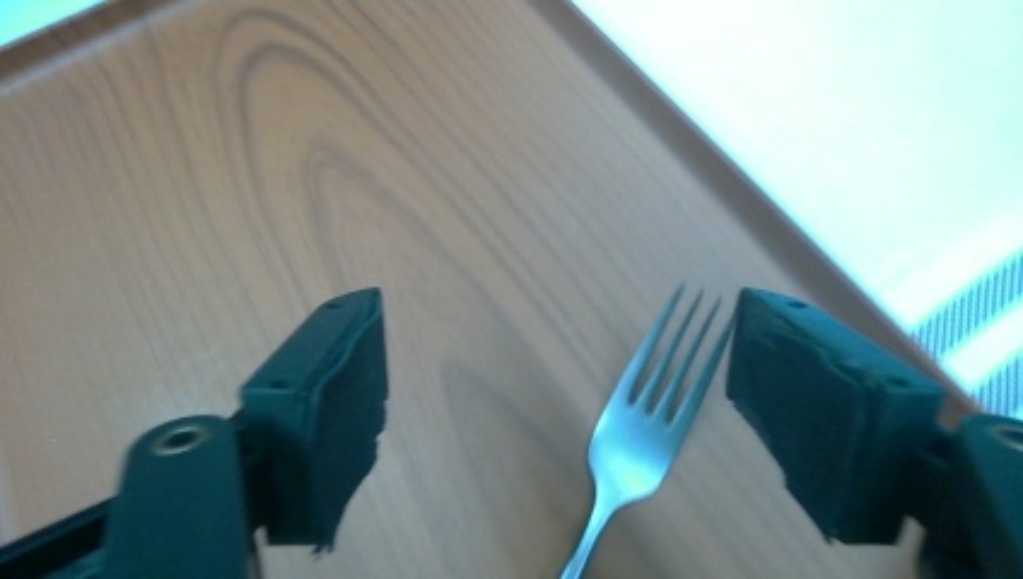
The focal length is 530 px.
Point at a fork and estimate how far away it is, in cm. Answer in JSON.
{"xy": [640, 430], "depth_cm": 15.8}
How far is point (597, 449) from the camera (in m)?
0.16
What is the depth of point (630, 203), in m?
0.19
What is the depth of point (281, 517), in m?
0.07
